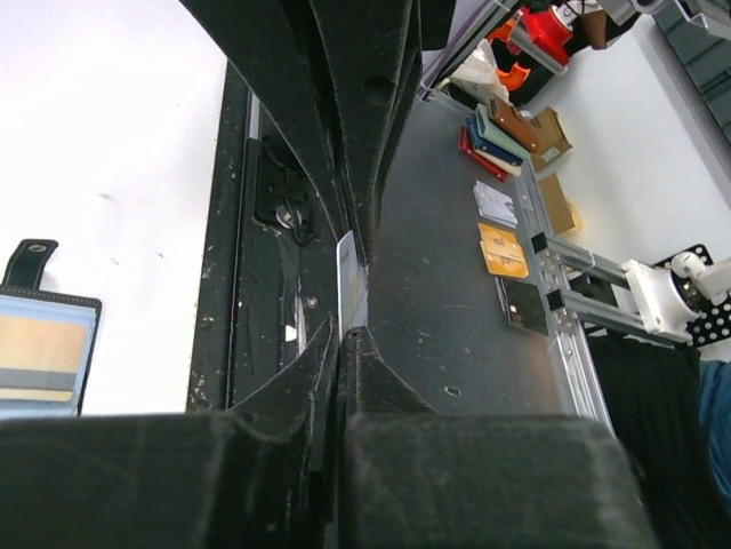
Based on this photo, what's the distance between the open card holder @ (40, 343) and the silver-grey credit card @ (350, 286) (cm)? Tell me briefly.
26.7 cm
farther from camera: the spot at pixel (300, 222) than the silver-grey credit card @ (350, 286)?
yes
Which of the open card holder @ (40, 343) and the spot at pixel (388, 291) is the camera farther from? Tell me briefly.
The spot at pixel (388, 291), by depth.
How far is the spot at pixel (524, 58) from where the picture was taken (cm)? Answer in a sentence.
The camera is 132.6 cm from the spot at pixel (524, 58).
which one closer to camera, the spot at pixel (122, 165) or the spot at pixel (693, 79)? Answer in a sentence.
It's the spot at pixel (122, 165).
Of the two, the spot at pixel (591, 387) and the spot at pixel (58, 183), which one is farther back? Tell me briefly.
Farther: the spot at pixel (591, 387)
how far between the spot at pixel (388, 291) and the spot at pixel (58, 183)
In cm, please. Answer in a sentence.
I get 33.7 cm.
